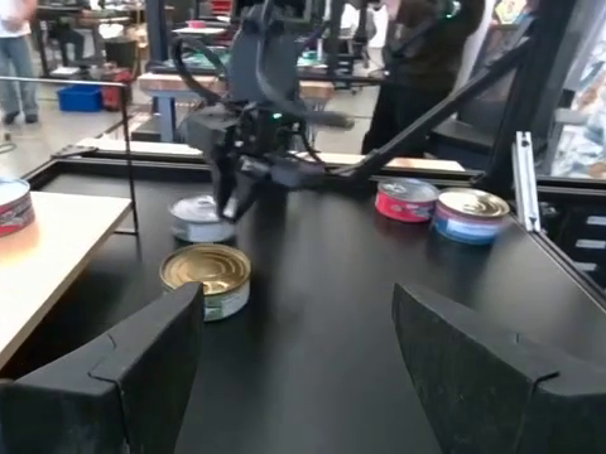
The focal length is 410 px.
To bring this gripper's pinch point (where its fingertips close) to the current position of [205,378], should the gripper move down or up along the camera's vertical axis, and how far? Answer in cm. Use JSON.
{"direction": "down", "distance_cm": 9.8}

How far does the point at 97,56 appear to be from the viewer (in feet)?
13.399

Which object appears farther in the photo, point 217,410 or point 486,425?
point 217,410

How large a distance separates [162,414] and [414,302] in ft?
0.194

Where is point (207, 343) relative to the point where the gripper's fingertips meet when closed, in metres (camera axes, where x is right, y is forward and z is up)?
(-0.082, 0.234, -0.080)

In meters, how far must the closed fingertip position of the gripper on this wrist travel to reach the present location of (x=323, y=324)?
0.280

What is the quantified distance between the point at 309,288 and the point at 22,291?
26.3 centimetres

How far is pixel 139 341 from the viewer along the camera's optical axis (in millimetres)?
68

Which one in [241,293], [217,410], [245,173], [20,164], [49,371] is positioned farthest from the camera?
[20,164]

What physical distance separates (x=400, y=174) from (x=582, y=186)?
0.946 ft

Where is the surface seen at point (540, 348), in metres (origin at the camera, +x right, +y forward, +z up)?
(0.040, 0.073, -0.021)

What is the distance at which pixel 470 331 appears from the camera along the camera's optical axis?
79 millimetres

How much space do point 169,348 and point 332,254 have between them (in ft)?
1.385

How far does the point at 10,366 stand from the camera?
300 mm

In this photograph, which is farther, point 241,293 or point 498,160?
point 498,160

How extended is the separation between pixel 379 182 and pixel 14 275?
53.3 cm

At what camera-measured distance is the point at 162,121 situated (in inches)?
67.10

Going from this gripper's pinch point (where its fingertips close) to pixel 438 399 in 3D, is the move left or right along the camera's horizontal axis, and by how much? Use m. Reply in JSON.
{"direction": "right", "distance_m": 0.028}

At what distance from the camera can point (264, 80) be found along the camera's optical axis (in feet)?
1.180

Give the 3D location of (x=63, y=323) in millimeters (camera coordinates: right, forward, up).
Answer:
(-215, 347, -87)

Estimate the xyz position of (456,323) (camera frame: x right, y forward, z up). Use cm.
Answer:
(3.0, 8.2, -1.9)

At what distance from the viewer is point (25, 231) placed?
15.61 inches

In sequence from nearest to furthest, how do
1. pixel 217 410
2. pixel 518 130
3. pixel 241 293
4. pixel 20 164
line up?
pixel 217 410
pixel 241 293
pixel 518 130
pixel 20 164

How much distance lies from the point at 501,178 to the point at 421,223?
0.193 meters

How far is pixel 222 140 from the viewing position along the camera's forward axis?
1.259 ft

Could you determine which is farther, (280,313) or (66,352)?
(280,313)

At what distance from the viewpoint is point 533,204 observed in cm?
60.8
